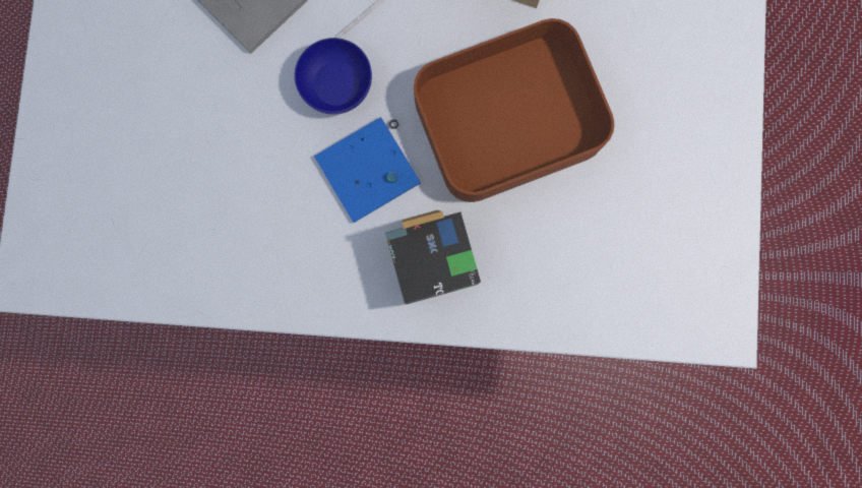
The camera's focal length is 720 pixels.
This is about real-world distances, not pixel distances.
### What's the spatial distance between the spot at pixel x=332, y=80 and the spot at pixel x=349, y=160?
12.5 cm

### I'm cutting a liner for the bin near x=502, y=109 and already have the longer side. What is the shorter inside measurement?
19.3 cm

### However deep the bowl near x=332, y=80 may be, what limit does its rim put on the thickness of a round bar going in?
10.7 cm

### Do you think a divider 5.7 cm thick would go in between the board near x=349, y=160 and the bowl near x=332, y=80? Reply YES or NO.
NO

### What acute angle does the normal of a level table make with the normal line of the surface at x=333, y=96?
0 degrees

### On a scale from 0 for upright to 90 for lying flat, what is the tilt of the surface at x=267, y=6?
90 degrees

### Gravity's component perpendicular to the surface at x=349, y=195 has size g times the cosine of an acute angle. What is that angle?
0 degrees

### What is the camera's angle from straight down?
6 degrees

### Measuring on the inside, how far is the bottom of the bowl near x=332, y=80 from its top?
3.7 cm

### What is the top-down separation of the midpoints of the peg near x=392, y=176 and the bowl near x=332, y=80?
16.8 cm

